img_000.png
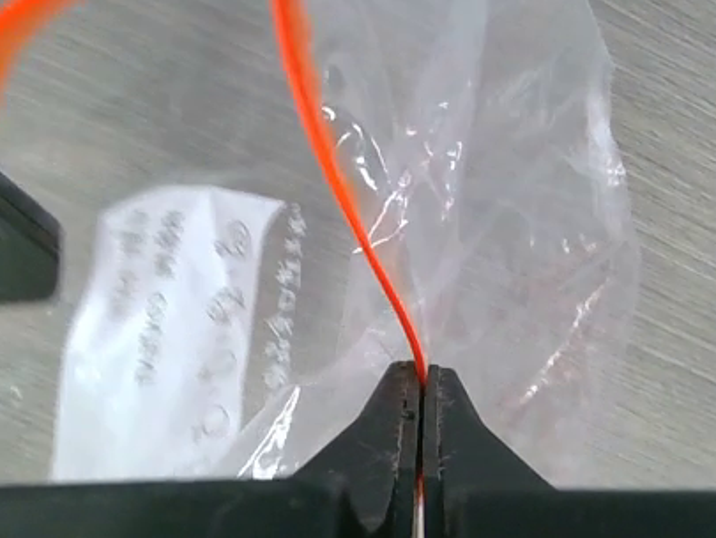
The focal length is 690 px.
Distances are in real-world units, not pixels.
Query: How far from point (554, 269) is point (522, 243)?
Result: 0.020m
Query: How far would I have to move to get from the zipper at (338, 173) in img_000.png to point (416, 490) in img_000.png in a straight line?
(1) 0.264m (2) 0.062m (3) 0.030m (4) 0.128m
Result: 1
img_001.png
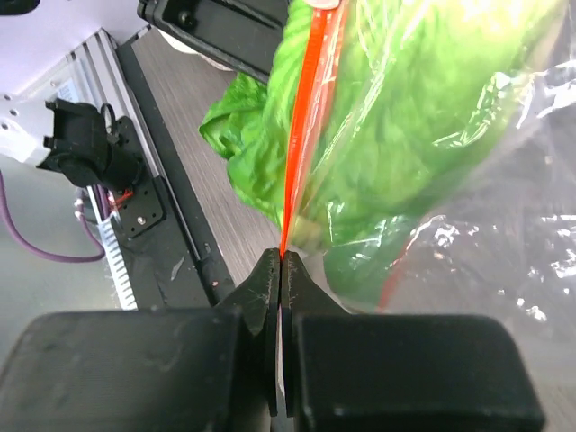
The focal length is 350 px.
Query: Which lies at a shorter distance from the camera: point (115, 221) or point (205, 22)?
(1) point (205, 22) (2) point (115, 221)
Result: 1
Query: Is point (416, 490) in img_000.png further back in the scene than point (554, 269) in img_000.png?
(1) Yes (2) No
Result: 2
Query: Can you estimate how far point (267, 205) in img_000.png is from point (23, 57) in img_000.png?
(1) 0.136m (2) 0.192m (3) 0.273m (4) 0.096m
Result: 1
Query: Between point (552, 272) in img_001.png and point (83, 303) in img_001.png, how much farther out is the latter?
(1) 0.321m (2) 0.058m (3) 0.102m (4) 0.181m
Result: 4
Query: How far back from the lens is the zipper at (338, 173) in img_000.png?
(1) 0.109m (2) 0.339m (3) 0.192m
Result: 2
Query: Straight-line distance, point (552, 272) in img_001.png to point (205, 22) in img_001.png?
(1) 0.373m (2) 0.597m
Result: 1
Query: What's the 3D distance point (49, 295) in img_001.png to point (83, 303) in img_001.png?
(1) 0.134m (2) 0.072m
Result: 2
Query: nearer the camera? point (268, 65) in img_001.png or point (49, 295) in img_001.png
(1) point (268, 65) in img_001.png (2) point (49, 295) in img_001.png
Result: 1
